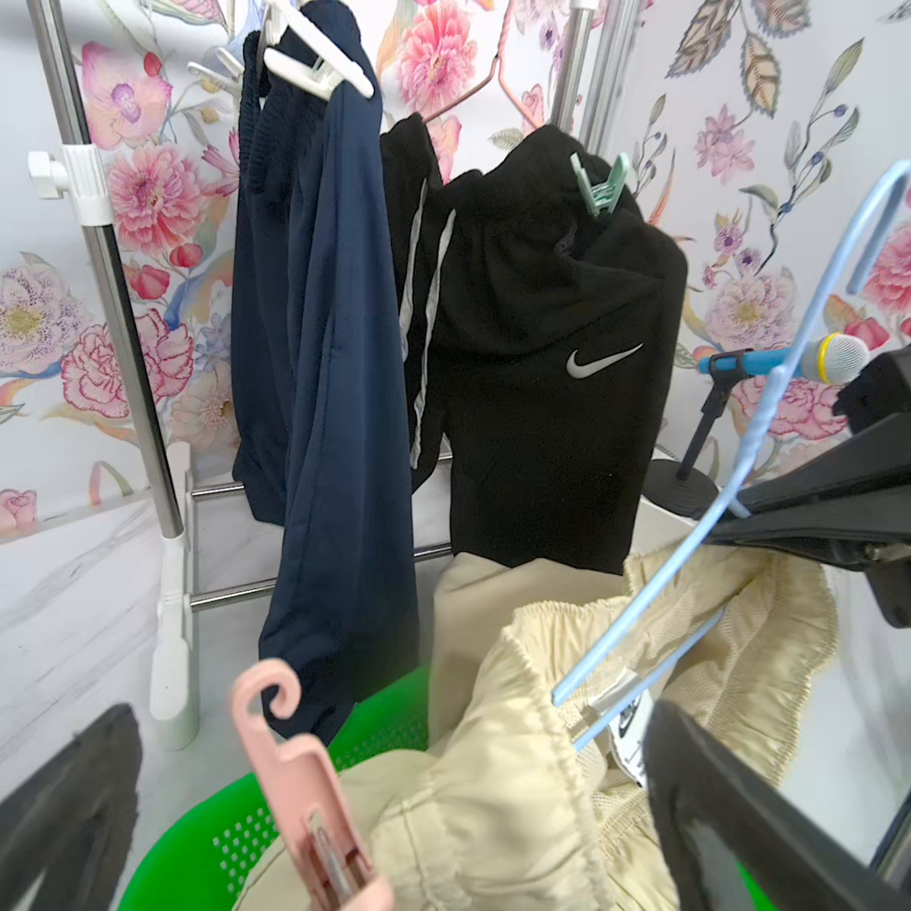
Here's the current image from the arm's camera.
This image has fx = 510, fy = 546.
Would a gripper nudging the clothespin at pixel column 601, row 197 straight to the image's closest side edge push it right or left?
Right.
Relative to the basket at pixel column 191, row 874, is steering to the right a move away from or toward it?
Away from.
